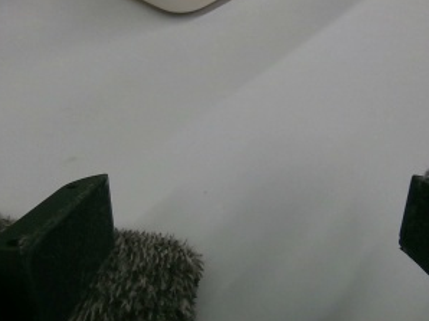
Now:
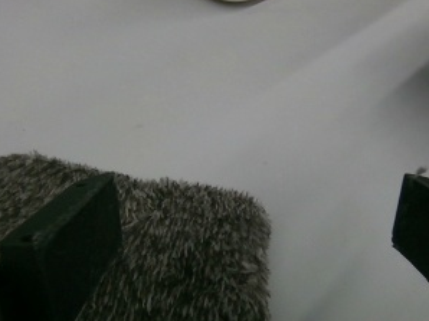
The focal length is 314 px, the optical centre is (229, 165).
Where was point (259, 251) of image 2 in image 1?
[183, 303]
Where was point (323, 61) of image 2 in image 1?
[273, 70]
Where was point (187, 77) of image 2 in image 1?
[129, 98]
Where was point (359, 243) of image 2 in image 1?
[305, 278]
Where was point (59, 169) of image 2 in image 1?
out of view
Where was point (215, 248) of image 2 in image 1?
[125, 309]
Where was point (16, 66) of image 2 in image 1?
out of view
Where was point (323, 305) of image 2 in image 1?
out of view
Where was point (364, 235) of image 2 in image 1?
[312, 267]
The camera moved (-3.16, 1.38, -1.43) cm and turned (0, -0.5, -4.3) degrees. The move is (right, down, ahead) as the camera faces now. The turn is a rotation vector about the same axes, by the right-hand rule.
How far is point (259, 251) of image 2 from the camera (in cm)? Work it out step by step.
Match in image 1: (183, 303)
Lens distortion: small
Corrected for the turn = (183, 303) rotated by (0, 0.5, 4.3) degrees = (176, 299)
Shift in x = 176 - 259 = -83 px
Pixels from centre = 176 - 229 = -53 px
Depth = (focal length * move right - pixels from centre * move ahead) / shift = (314 * (-3.16) - (-53) * (-1.43)) / (-83) = (-992.24 - 75.79) / (-83) = -1068.03 / (-83) = 12.9 cm
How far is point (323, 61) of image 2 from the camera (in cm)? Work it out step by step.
Match in image 1: (273, 70)
Lens distortion: small
Corrected for the turn = (273, 70) rotated by (0, 0.5, 4.3) degrees = (283, 74)
Shift in x = 283 - 323 = -40 px
Pixels from centre = 283 - 229 = 54 px
Depth = (focal length * move right - pixels from centre * move ahead) / shift = (314 * (-3.16) - 54 * (-1.43)) / (-40) = (-992.24 - (-77.22)) / (-40) = -915.02 / (-40) = 22.9 cm
